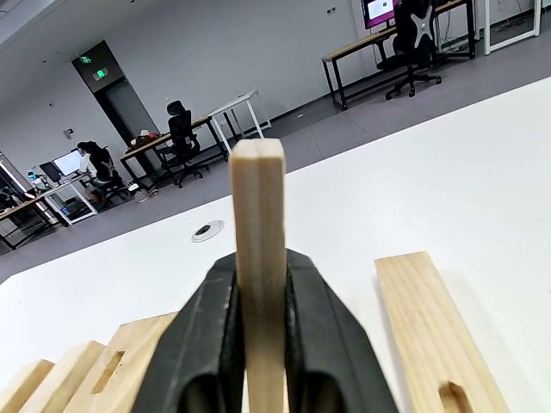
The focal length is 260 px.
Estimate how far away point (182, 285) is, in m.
0.317
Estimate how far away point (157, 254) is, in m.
0.413
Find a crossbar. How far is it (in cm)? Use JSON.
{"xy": [257, 259], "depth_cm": 6.9}
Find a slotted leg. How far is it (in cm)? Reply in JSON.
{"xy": [430, 318], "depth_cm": 15.1}
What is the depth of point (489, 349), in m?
0.138
